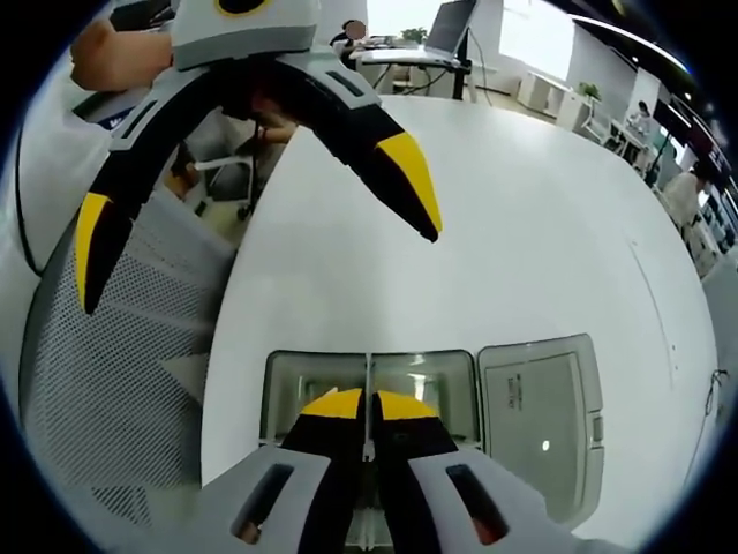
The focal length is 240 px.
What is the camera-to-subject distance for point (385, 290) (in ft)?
0.64

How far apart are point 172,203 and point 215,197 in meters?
0.91

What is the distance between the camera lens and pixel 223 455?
124 mm

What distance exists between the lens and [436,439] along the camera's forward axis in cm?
6.4

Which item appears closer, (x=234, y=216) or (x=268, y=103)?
(x=268, y=103)

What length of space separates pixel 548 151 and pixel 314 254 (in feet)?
1.65

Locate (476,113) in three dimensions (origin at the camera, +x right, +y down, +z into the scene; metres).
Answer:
(0.247, -0.389, 0.426)

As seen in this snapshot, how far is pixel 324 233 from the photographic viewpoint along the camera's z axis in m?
0.23

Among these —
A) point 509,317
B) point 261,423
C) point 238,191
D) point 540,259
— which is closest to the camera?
point 261,423

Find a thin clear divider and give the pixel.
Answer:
(367, 391)

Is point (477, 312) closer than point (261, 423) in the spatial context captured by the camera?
No

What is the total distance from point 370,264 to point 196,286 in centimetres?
16.5

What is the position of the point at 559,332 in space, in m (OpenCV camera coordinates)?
(0.169, 0.045, 0.166)

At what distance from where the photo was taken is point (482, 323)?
177mm

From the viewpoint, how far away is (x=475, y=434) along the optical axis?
104 mm

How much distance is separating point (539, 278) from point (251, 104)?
0.906 feet

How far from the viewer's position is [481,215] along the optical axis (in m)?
0.24

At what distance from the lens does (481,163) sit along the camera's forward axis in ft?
0.98
